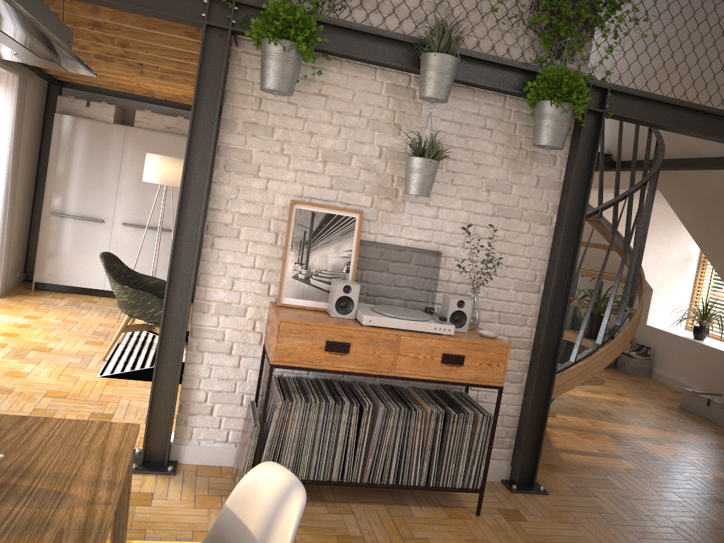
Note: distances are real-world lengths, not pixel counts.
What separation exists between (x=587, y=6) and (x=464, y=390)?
7.88 feet

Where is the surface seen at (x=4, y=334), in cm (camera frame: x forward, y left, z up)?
(528, 301, -75)

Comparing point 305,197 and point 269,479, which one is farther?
point 305,197

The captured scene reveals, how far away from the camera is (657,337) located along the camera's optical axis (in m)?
7.92

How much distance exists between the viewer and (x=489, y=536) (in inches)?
127

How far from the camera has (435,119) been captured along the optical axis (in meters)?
3.61

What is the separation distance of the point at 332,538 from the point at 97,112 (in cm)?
576

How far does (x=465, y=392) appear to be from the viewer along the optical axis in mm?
3781

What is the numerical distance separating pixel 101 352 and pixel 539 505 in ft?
11.9

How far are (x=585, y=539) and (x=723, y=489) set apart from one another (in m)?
1.74

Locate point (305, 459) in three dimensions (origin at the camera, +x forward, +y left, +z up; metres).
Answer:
(3.18, 0.29, -1.09)

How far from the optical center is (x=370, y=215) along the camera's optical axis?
3.58 m

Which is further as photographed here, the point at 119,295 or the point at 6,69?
the point at 6,69

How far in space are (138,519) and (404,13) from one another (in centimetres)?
291

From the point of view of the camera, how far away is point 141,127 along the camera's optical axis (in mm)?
7183

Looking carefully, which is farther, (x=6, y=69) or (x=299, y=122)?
(x=6, y=69)

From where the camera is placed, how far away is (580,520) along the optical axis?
3.58 meters

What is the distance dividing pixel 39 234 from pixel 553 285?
5.77 m

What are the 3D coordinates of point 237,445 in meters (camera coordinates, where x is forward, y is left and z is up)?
(3.54, 0.70, -1.13)

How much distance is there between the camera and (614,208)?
213 inches

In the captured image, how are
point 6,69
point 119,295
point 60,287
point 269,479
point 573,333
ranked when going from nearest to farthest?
point 269,479 → point 573,333 → point 119,295 → point 6,69 → point 60,287

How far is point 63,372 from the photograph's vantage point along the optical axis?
181 inches

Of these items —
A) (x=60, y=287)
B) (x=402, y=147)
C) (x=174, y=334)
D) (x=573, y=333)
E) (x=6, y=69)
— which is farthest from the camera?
(x=60, y=287)
